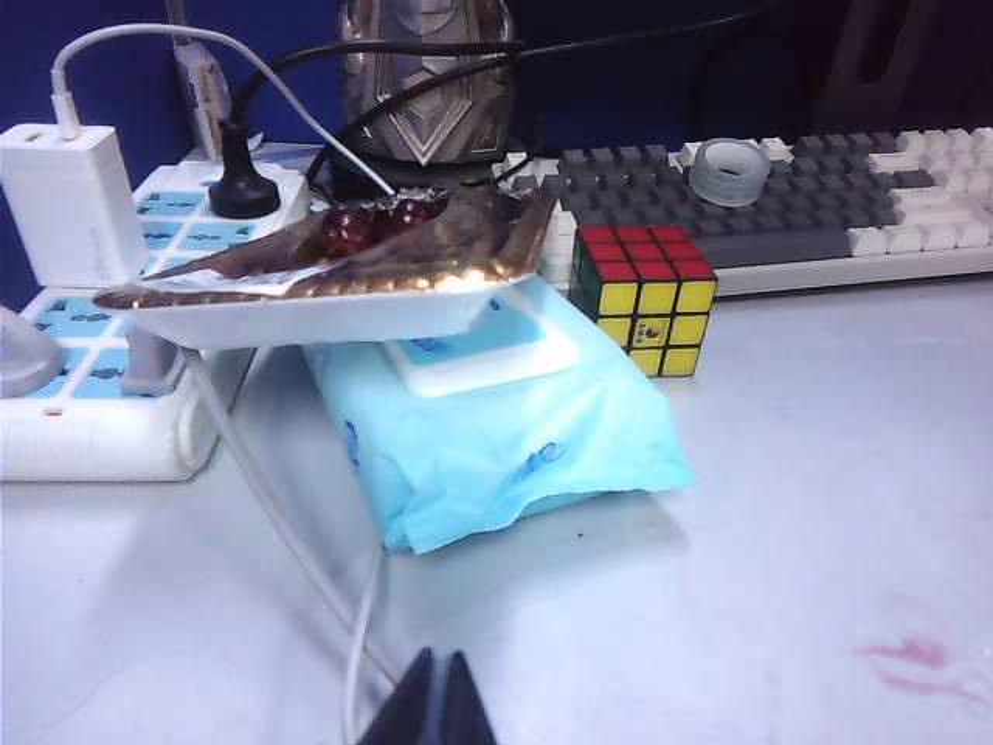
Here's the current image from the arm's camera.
Report fingertip-to-cherry juice at (x=920, y=657) range. A rough figure will do. Reply in plain English.
The separation between the fingertips and the cherry juice at (x=920, y=657) measures 208 mm.
How distant is the power strip at (x=78, y=390) from the gripper fingertips? A rough figure will do. Reply in plain English.
The separation between the fingertips and the power strip at (x=78, y=390) measures 244 mm.
